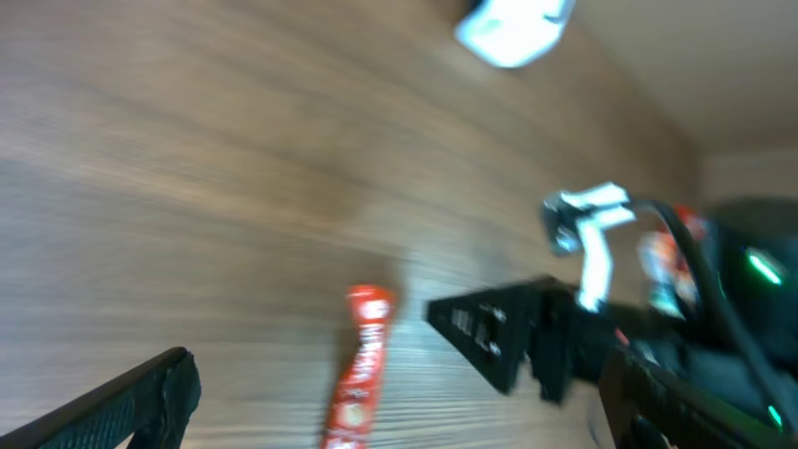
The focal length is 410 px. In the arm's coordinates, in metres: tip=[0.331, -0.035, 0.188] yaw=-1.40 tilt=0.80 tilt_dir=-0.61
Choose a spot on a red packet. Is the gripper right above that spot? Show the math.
Red packet: at (355, 398)
Spot straight below the gripper: (210, 295)
Offset right in the picture ≈ 0.110 m
Offset up in the picture ≈ -0.085 m
Picture right, in the arm's axes = (cos(yaw), sin(yaw)) = (cos(-1.40), sin(-1.40)) = (0.170, -0.985)
Picture up, in the arm's axes = (-sin(yaw), cos(yaw)) = (0.985, 0.170)
Move = offset right · picture right + offset up · picture up = 0.110 · (0.170, -0.985) + (-0.085) · (0.985, 0.170) = (-0.065, -0.123) m
New position = tip + move = (0.331, -0.035) + (-0.065, -0.123) = (0.266, -0.158) m
Length of the move = √((-0.065)² + (-0.123)²) = 0.139 m
Lined up (within 0.02 m)? 0.139 ≥ 0.02, so no
